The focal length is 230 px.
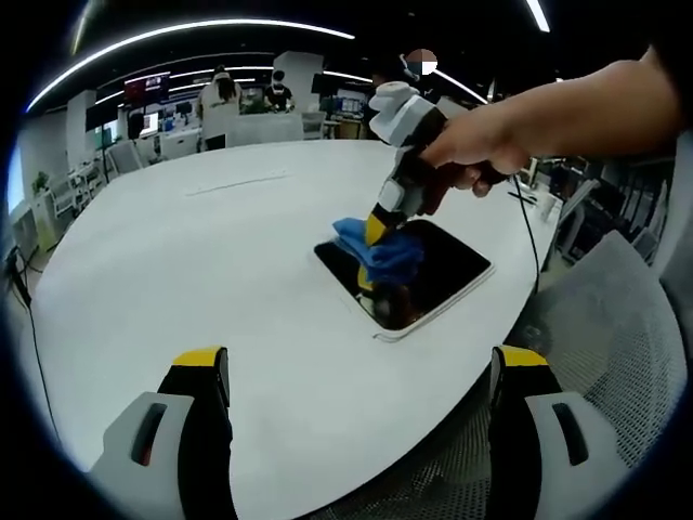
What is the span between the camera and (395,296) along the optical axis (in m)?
0.253

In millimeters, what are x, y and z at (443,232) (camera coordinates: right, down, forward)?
(160, -44, 393)

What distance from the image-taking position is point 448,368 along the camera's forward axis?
18.5cm

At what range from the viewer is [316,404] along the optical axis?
0.150m

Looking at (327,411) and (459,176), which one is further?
(459,176)

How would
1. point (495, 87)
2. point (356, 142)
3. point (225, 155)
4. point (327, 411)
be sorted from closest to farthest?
point (327, 411)
point (225, 155)
point (356, 142)
point (495, 87)

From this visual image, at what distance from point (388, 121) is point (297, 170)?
19.41 inches

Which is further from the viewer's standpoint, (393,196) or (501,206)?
(501,206)

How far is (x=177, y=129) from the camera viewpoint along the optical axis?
305.8cm

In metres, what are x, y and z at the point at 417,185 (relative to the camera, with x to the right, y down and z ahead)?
(0.064, -0.072, 0.221)

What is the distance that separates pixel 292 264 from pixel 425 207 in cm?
17.6

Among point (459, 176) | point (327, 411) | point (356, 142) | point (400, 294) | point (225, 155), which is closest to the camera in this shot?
point (327, 411)

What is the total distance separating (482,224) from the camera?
47.7cm

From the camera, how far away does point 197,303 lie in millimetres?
209

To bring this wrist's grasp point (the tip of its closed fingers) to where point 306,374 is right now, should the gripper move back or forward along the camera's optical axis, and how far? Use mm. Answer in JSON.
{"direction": "forward", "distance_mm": 47}

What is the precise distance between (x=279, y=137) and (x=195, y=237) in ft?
3.406

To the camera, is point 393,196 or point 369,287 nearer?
point 393,196

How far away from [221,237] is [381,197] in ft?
0.835

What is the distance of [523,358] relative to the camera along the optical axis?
0.077 metres

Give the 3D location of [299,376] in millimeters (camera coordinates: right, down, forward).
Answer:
(-46, 100, 169)

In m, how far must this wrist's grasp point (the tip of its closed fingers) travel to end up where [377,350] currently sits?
0.086

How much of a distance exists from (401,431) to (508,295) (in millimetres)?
252

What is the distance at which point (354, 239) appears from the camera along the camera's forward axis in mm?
301

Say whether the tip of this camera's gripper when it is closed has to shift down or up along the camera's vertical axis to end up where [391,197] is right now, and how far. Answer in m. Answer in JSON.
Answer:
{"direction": "up", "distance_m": 0.111}

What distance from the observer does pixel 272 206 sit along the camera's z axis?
1.399ft

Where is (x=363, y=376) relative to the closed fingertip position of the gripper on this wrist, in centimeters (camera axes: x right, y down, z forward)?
(1.0, 5.1, 5.2)

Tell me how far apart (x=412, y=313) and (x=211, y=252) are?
0.281m
